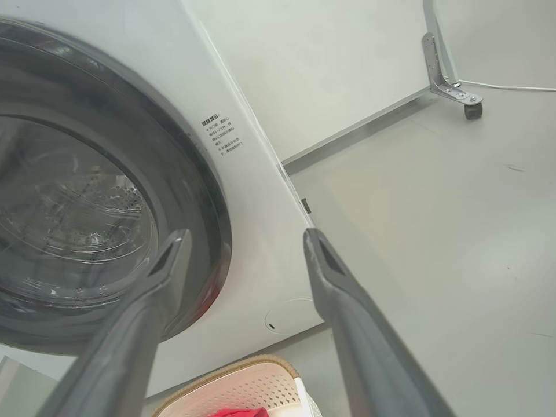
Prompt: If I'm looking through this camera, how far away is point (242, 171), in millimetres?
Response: Roughly 377 millimetres.

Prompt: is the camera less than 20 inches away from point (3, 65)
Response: yes

